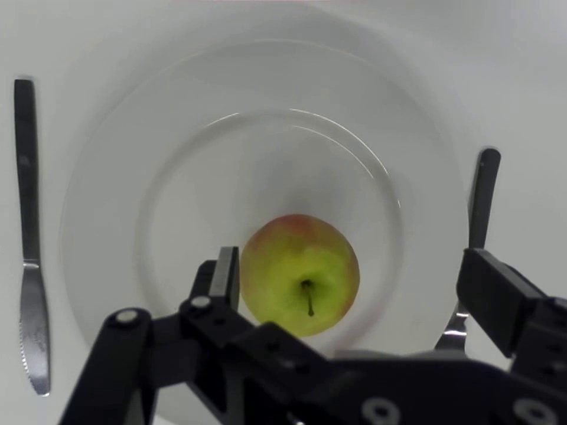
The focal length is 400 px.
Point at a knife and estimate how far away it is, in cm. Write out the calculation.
Position in the image: (31, 229)
Edges: (22, 78), (37, 394)
Size in pixels = sqrt((37 - 22)^2 + (394 - 78)^2) = 316 px
True size ≈ 20.4 cm
Depth = focal length * true size / size in pixels = 400 * 20.4 / 316 = 25.8 cm
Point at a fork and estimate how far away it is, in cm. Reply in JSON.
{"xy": [481, 198], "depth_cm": 29.4}
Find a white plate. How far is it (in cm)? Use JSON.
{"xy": [261, 65], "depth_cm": 25.7}
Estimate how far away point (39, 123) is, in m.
0.248
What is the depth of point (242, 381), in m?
0.091
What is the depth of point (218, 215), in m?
0.266
